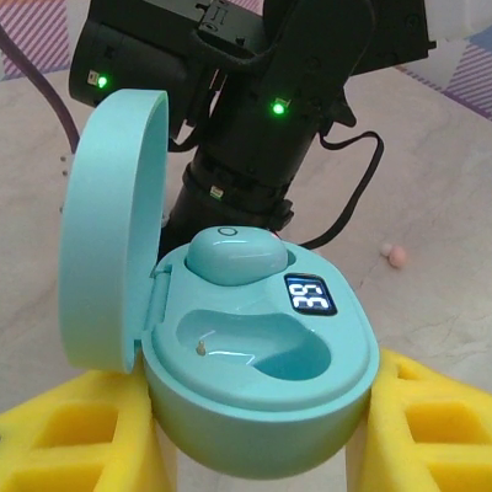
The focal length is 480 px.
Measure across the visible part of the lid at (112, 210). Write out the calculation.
Real span ≈ 3.9 cm
Opposite edges: (97, 368), (124, 90)
Apparent span = √((124 − 97)² + (368 − 90)²) = 279 px
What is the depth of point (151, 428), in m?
0.065
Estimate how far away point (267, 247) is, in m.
0.094
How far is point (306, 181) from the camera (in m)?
0.538
